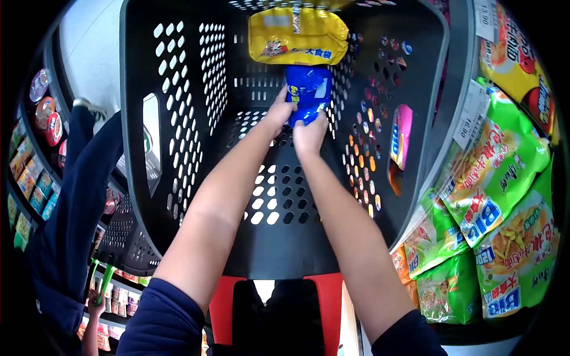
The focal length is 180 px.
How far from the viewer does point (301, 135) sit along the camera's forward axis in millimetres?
381

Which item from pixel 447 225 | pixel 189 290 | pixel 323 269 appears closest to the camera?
pixel 189 290

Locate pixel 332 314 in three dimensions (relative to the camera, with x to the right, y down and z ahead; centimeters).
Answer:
(8.4, 24.2, 27.1)

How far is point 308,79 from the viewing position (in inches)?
14.87

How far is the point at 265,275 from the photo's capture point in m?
0.306

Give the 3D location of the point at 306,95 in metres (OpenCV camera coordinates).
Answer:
(0.049, -0.230, 0.428)

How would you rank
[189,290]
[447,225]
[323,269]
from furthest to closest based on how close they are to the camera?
1. [323,269]
2. [447,225]
3. [189,290]

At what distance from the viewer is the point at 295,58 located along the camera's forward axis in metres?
0.365

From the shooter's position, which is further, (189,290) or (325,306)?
(325,306)

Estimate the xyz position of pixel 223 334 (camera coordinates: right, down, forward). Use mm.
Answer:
(-115, 273, 232)

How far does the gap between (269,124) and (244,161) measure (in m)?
0.122

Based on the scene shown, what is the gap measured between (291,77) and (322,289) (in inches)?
18.80

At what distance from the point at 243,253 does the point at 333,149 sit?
35.3 centimetres

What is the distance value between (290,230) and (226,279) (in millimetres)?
158

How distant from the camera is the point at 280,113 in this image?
1.235ft

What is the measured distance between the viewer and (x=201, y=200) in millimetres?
218

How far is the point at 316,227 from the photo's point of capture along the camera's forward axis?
0.368m

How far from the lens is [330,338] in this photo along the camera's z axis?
0.248 metres

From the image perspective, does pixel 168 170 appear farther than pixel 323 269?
No

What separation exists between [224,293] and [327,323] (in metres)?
0.197

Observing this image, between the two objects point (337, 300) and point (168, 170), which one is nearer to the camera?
point (168, 170)

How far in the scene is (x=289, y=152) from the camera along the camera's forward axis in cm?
47.4

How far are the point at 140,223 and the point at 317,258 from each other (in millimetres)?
307
